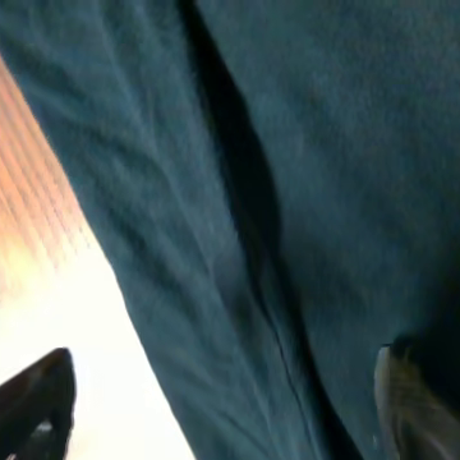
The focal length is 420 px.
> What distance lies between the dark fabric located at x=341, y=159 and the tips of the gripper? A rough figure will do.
Looks like 6 centimetres.
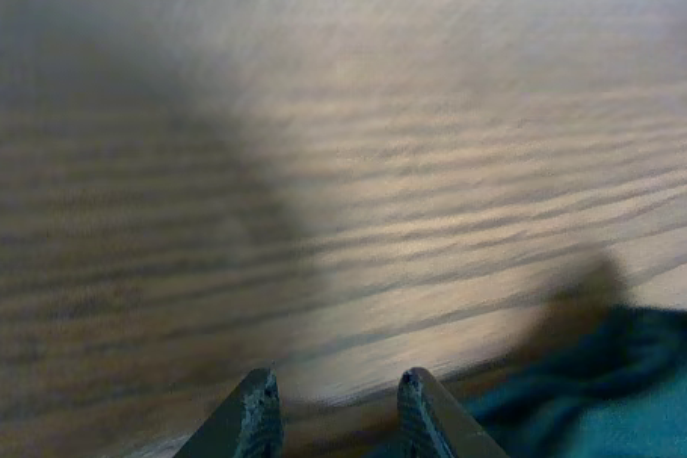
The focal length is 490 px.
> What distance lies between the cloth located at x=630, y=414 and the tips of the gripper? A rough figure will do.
Looks like 9 centimetres.
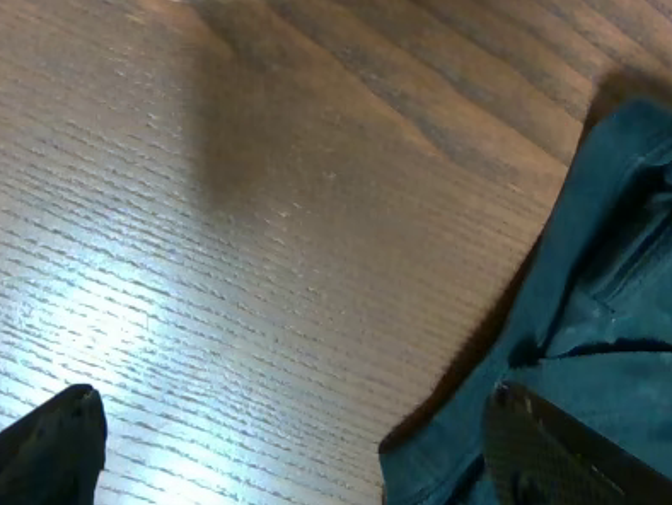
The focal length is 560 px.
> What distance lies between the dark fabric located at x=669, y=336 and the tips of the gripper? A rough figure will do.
Looks like 19 centimetres.
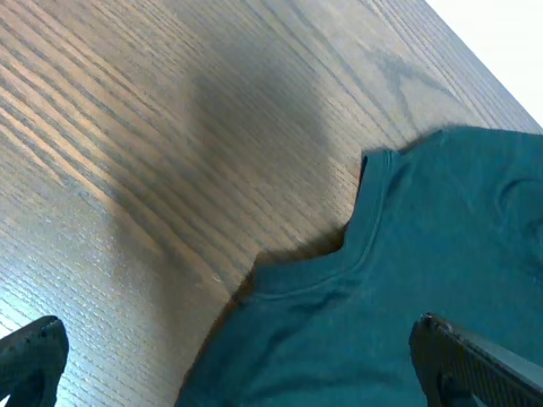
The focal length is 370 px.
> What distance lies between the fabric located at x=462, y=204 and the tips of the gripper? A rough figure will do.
Looks like 32 centimetres.
